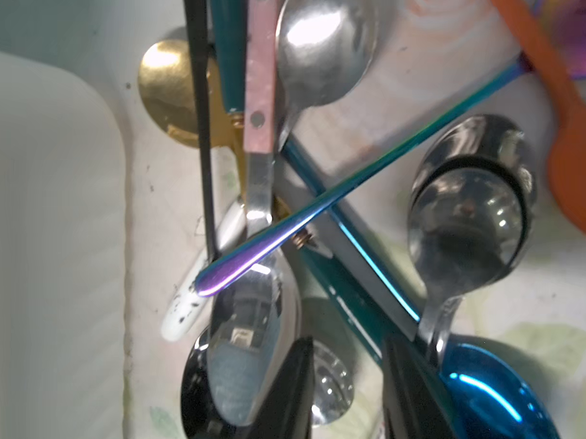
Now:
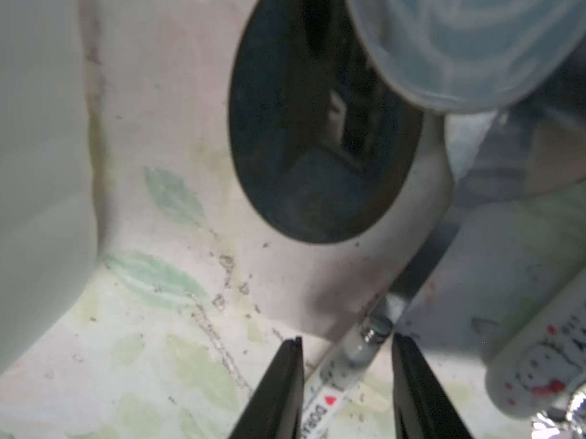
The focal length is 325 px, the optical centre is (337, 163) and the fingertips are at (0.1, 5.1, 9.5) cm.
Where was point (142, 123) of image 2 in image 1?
[149, 384]
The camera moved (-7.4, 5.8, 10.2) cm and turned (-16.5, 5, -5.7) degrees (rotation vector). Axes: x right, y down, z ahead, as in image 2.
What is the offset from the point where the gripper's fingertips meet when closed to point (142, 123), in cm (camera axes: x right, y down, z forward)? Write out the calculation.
Same point in image 1: (149, 384)
Lens distortion: small, but non-square pixels can throw off triangulation
Depth by eye ≈ 8.7 cm
Right of the camera = (x - centre x) × depth / focal length = (142 - 337) × 8.7 / 325 = -5.2 cm
Down from the camera = (y - centre y) × depth / focal length = (123 - 163) × 8.7 / 325 = -1.1 cm
From the fingertips = (right, down, depth) - fingertips = (-5.2, -1.1, 8.7) - (0.1, 5.1, 9.5) = (-5.3, -6.2, -0.8) cm
Would closing now pinch that exact spot? no
